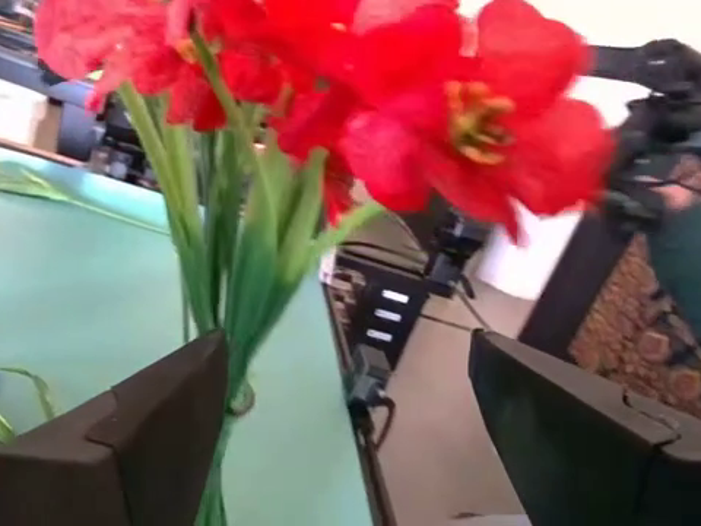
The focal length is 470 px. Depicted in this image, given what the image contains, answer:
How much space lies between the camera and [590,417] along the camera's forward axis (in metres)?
0.071

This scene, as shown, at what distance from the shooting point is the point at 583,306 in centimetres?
279.3

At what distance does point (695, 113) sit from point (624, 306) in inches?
91.28

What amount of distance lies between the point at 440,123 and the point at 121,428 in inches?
2.74

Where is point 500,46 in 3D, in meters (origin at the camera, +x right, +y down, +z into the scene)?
(0.025, -0.036, 0.081)

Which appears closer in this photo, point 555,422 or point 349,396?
point 555,422

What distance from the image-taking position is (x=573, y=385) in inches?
3.12

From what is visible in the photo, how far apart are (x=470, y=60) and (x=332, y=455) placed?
0.368 metres

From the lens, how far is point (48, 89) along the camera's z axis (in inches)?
38.42

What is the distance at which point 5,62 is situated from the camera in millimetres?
947

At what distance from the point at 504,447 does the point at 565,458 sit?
1.8cm

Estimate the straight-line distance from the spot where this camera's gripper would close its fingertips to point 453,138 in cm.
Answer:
5.2

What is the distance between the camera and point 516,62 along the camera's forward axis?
81mm

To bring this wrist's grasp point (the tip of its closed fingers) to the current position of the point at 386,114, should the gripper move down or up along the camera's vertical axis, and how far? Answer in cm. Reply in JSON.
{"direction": "up", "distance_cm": 4.7}

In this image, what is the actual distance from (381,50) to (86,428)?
0.075m

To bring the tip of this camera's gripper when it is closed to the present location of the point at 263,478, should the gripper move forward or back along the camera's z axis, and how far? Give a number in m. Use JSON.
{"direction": "forward", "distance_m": 0.229}

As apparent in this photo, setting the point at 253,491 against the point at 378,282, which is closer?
the point at 253,491

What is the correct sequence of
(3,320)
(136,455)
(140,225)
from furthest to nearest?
(140,225) > (3,320) > (136,455)

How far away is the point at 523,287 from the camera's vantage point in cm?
397.2

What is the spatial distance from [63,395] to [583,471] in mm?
366

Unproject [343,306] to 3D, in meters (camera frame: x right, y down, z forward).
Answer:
(-0.015, 0.082, 0.908)

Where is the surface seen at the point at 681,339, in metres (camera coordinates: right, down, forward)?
(1.325, 0.309, 2.000)

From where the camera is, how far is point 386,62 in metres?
0.083

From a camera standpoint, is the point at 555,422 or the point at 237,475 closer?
the point at 555,422

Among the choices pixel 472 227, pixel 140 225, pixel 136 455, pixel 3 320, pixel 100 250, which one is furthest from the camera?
pixel 472 227

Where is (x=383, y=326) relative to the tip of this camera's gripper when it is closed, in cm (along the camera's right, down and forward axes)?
(6.1, 10.3, 81.7)

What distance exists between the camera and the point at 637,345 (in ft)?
7.333
